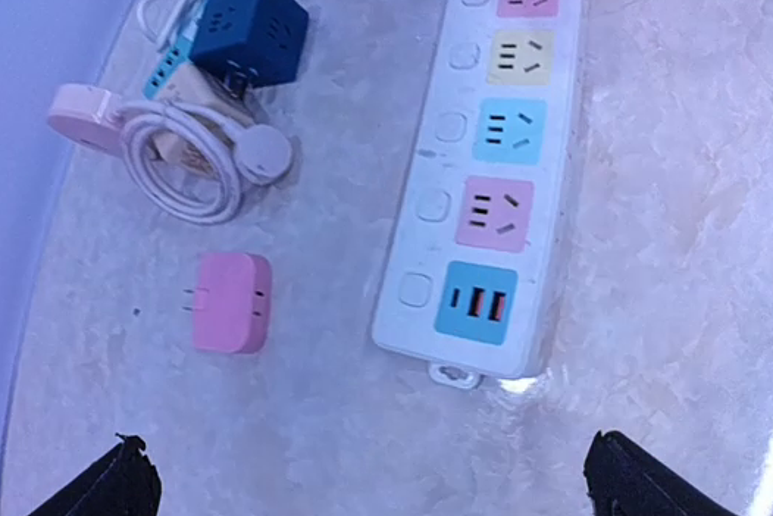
Operator: If a grasp were aimed at the exact centre of this view, on which side of the dark blue cube at (250, 27) would the gripper close, left or right?
a: right
b: left
Robot: a
Operator: Counting pixel columns from the left edge, does the dark blue cube at (250, 27) come before the middle column?
a: no
b: yes
Robot: b
